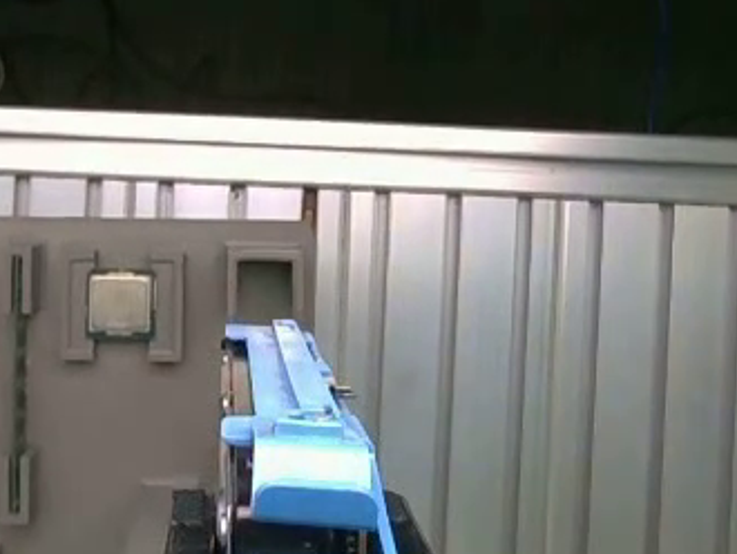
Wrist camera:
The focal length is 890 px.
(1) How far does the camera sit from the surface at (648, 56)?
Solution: 1.38 m
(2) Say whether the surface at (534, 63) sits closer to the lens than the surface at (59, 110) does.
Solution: no
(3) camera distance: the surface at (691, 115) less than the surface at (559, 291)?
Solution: no
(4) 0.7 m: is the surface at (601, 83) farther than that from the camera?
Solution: yes
